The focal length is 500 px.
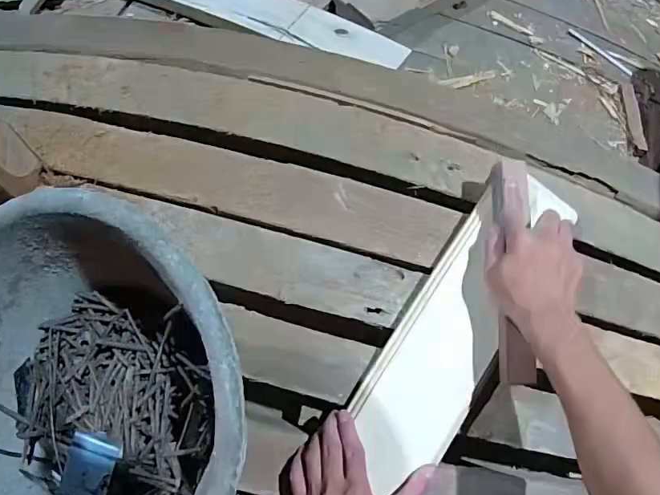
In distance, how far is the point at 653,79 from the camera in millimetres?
762

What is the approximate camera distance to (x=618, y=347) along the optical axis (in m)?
0.501

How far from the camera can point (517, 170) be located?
19.01 inches

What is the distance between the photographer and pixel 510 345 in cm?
44.5

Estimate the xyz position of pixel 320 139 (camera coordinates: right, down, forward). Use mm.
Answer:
(-14, -121, 551)

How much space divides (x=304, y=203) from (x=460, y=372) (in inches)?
9.39

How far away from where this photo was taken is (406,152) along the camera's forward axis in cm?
55.0

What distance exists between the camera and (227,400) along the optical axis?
10.98 inches

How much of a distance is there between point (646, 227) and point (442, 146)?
0.292 metres

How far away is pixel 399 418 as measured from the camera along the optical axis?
0.442m

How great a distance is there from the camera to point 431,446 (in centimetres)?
43.6

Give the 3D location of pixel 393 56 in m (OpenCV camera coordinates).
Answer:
(0.071, -0.260, 0.632)

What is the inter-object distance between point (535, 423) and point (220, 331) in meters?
0.359

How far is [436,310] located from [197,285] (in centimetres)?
25.9

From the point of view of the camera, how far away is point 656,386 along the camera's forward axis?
0.486 m

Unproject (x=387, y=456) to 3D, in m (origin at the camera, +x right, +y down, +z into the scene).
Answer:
(0.048, 0.191, 0.424)
